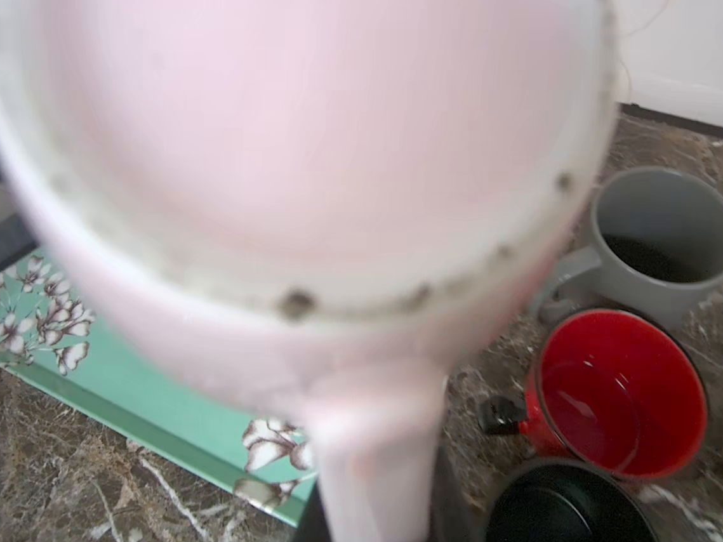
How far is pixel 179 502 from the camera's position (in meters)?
0.34

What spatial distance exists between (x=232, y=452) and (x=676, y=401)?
11.82 inches

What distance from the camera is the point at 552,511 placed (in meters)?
0.29

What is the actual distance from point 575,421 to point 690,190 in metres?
0.16

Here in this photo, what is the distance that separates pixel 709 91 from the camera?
15.53 inches

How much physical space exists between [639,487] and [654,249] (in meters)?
0.15

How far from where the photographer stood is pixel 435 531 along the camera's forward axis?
0.234ft

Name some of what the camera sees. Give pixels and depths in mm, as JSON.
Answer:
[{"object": "black mug", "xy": [568, 539], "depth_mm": 279}, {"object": "red mug", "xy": [616, 394], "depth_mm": 302}]

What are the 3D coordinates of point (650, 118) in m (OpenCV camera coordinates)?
(0.301, -0.148, 0.412)

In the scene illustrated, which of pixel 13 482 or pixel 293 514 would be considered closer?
pixel 293 514

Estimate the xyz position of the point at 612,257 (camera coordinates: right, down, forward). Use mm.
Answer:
(144, -8, 236)

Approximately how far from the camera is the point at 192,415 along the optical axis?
0.36 m

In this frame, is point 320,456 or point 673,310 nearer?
point 320,456

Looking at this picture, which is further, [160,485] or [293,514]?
[160,485]

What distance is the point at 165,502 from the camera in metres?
0.34

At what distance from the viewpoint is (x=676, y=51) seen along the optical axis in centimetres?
38.3

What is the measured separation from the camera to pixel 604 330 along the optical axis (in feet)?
0.87

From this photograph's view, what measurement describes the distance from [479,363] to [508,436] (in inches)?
2.03
